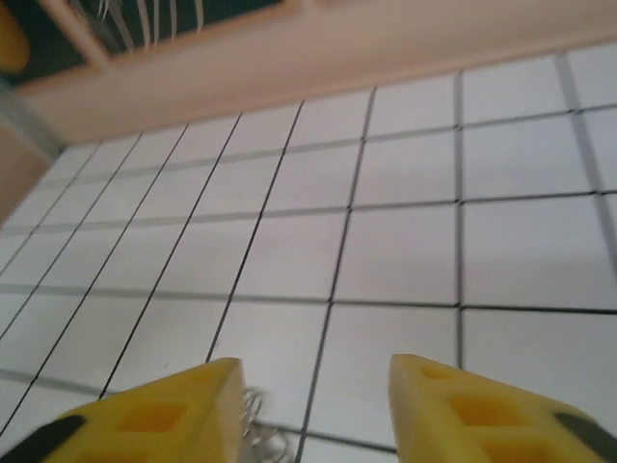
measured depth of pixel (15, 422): 35.6 centimeters
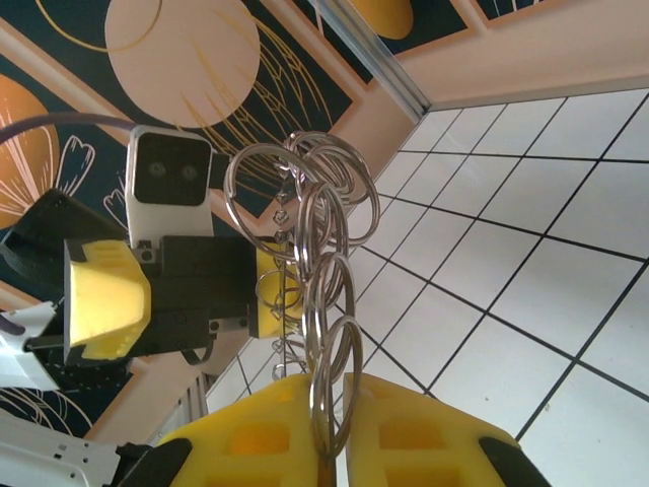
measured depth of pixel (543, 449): 29.8 centimeters
